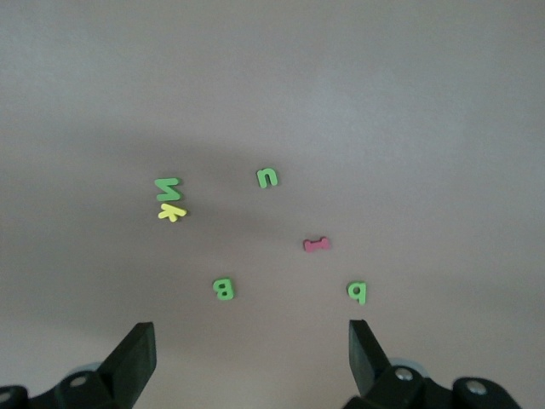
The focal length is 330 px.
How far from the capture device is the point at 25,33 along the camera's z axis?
0.412m

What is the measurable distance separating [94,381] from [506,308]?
1.758 ft

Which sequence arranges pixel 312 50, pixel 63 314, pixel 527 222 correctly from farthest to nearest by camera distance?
pixel 63 314, pixel 527 222, pixel 312 50

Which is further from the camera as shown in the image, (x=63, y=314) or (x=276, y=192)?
(x=63, y=314)

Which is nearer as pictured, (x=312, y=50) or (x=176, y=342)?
(x=312, y=50)

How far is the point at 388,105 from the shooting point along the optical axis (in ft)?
1.359

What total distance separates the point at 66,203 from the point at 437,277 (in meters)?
0.526

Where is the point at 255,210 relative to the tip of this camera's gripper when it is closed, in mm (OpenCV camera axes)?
(-14, -53, 284)

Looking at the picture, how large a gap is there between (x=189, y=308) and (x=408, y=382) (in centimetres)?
42.5

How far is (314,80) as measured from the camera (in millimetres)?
412

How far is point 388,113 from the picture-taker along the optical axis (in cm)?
41.7

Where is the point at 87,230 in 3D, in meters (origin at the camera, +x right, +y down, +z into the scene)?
(-0.263, 0.035, 0.461)

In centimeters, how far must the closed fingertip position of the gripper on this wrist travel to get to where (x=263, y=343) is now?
35.4

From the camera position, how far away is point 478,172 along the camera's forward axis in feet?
1.402

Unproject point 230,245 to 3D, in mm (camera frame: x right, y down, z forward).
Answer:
(-61, 55, 459)

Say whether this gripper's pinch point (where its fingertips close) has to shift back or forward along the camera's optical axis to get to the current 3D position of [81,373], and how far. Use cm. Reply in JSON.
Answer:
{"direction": "back", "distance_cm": 5.6}

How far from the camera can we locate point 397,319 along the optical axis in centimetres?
47.3

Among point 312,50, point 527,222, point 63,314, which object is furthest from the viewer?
point 63,314

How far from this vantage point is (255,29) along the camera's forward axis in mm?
402

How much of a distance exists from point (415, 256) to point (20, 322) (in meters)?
0.590

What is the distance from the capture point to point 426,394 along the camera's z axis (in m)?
0.099

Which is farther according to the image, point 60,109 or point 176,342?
point 176,342

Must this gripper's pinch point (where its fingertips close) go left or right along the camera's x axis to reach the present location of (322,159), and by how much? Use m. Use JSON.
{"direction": "right", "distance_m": 0.073}

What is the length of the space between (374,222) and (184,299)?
0.290 meters

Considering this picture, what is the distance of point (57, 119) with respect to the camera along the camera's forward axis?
43.2 cm

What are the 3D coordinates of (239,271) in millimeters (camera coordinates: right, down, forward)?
(-49, 92, 466)

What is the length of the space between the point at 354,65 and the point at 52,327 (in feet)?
1.872
